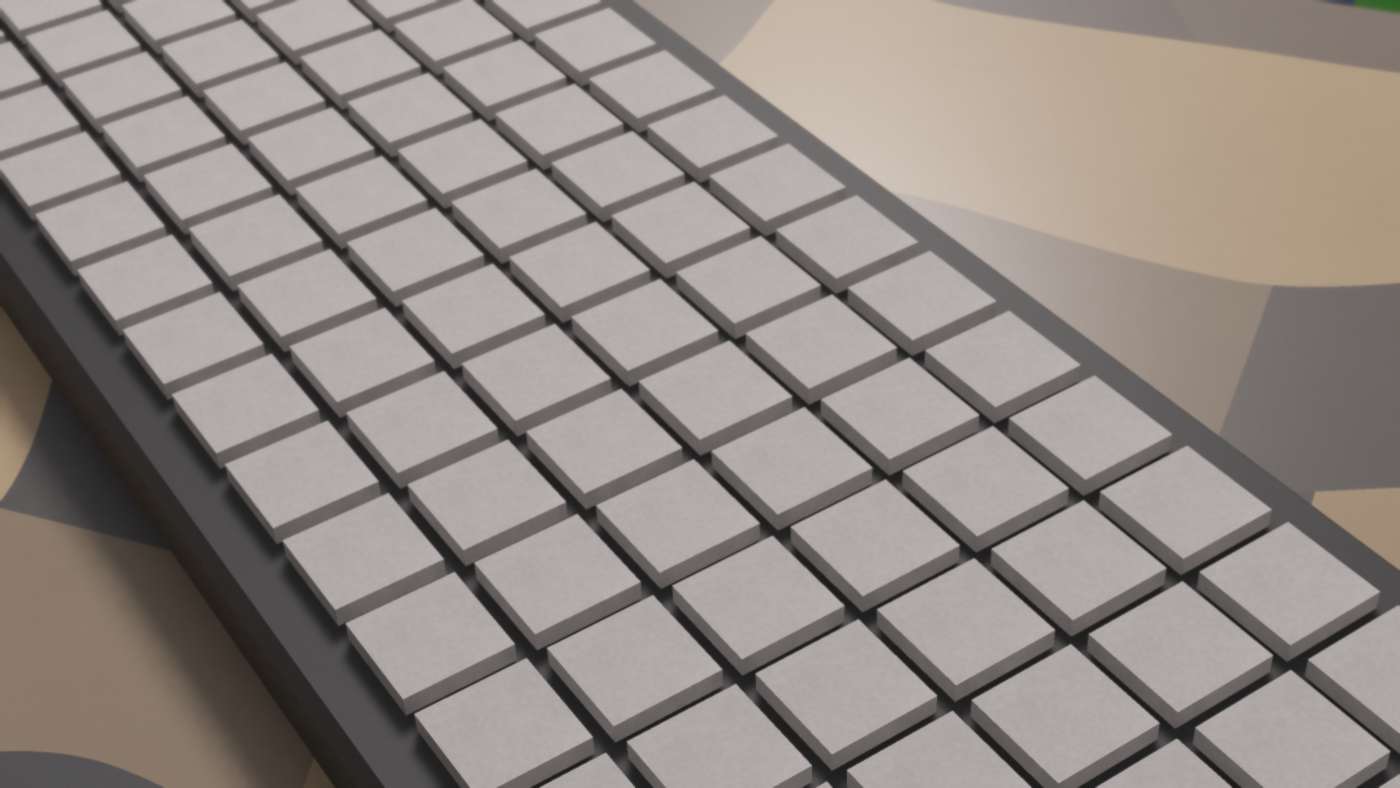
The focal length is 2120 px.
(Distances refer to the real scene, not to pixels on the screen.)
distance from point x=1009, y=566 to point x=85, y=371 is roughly 14 centimeters
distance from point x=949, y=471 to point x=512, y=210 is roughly 9 centimeters
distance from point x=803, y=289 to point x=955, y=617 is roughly 7 centimeters
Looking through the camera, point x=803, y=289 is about 32 centimeters away.
